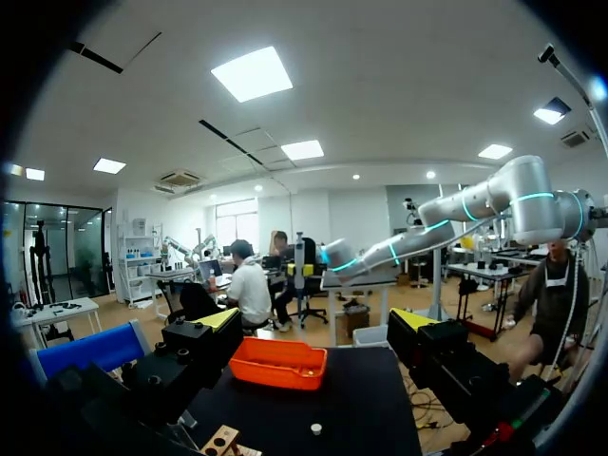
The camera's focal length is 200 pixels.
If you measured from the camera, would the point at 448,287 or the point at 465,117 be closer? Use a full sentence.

Looking at the point at 448,287 and the point at 465,117, the camera sits closer to the point at 465,117.

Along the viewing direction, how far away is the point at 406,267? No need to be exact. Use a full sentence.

Looking through the camera, the point at 406,267 is about 4.6 meters away.

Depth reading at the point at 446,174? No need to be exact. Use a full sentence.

The range from the camera to the point at 446,174 is 4.0 meters.

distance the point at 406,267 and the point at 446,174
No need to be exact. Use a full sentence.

The segment joining the point at 406,267 and the point at 446,174 has a length of 2.5 meters.

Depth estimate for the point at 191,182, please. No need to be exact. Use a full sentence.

The point at 191,182 lies at roughly 3.8 meters from the camera.

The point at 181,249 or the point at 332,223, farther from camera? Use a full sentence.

Comparing the point at 332,223 and the point at 181,249, the more distant object is the point at 332,223.

